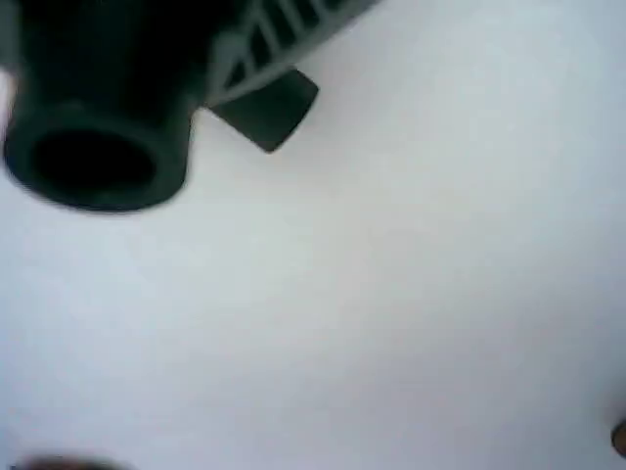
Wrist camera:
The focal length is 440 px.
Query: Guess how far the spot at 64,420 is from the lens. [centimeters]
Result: approx. 18.3 centimeters
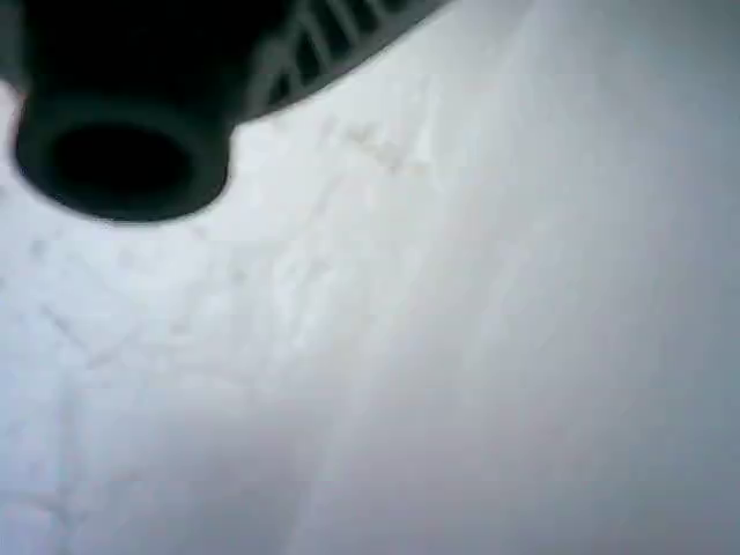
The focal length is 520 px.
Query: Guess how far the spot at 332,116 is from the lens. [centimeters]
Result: approx. 20.5 centimeters
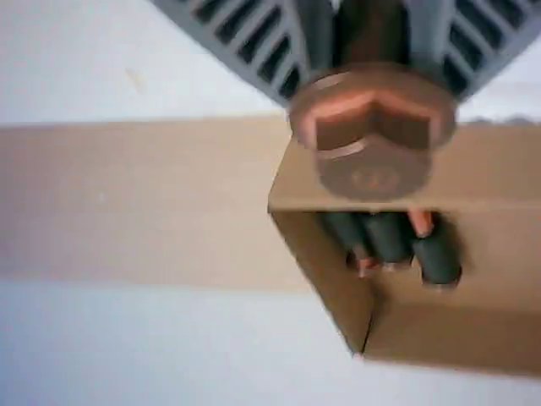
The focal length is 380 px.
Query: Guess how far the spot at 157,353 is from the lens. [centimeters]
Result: approx. 41.8 centimeters
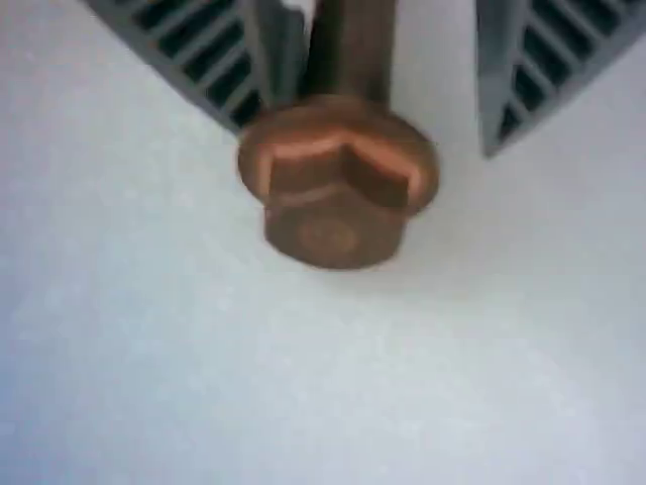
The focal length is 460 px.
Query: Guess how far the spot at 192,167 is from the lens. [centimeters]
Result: approx. 10.1 centimeters
